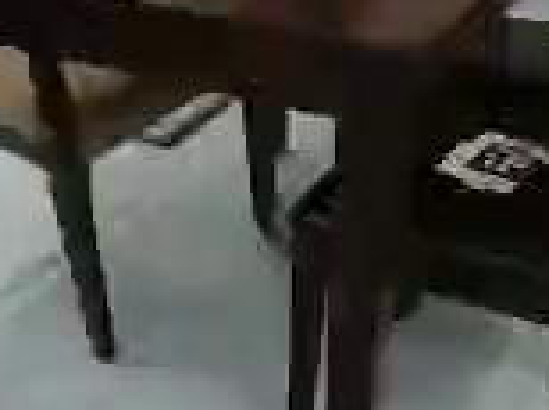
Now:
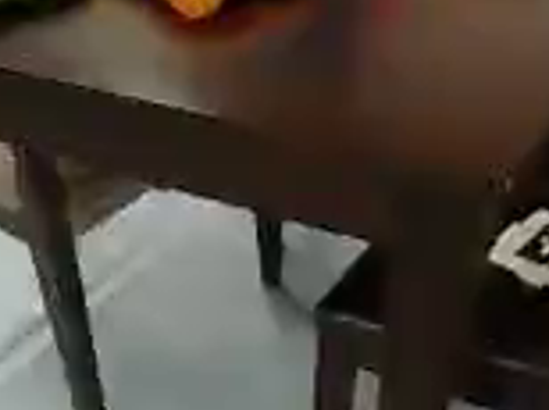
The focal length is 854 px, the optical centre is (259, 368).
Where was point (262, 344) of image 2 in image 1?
[253, 279]
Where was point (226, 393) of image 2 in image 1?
[220, 319]
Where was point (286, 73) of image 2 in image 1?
out of view
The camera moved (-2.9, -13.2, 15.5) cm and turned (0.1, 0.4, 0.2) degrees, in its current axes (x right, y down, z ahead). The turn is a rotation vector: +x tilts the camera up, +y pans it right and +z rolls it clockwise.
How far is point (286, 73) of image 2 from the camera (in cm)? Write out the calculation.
Same point in image 1: out of view, so can't triangulate
Depth ≈ 62.4 cm
